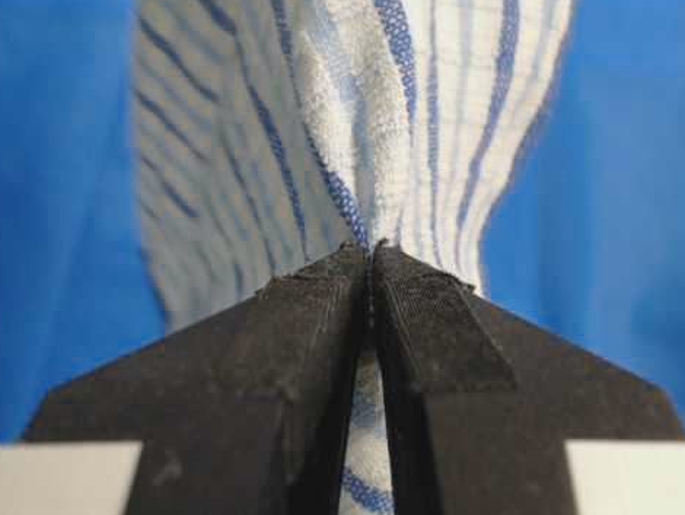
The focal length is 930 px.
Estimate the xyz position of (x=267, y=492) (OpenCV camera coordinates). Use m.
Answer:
(-0.007, 0.022, 0.089)

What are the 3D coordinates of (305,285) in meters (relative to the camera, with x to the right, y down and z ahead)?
(-0.005, 0.004, 0.136)

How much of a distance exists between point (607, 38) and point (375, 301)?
56.6cm

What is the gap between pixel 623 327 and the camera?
55.3 cm

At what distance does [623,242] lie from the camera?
0.581 metres

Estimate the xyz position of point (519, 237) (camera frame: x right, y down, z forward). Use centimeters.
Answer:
(11.1, -1.3, 57.9)

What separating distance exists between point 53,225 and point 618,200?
356mm

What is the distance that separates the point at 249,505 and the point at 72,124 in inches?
21.81

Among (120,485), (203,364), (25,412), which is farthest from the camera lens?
(25,412)

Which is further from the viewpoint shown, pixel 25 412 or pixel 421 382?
pixel 25 412

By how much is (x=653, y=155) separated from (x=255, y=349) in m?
0.557

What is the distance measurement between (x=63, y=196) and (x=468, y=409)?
0.522 m

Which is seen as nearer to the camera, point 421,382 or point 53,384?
point 421,382

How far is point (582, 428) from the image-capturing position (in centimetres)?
8.9

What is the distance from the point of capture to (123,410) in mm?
91

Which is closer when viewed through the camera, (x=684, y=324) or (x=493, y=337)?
(x=493, y=337)

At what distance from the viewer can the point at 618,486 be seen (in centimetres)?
7.7

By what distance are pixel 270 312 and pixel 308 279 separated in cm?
2.1

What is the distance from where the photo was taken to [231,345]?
0.108m

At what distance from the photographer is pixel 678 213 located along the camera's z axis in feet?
1.946

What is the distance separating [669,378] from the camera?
0.539 m

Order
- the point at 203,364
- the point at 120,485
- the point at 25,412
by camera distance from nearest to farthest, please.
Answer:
the point at 120,485 → the point at 203,364 → the point at 25,412

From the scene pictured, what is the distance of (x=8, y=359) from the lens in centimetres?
52.6
